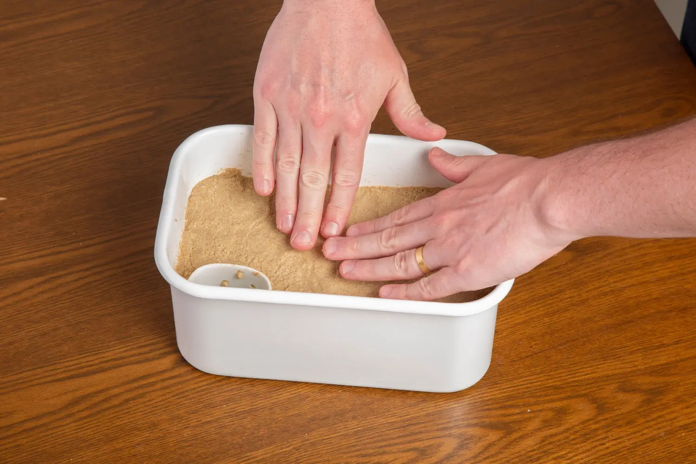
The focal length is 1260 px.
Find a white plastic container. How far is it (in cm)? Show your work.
Position in the image: (321, 317)
Edge pixels: (157, 236), (488, 356)
Apparent size = sqrt((488 - 157)**2 + (356 - 236)**2) = 352 px
True size ~ 28.0 cm
Distance = focal length * true size / apparent size = 1260 * 28.0 / 352 = 100.2 cm
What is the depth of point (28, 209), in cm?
116.0
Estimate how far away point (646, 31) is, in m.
1.351
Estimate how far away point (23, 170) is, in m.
1.196
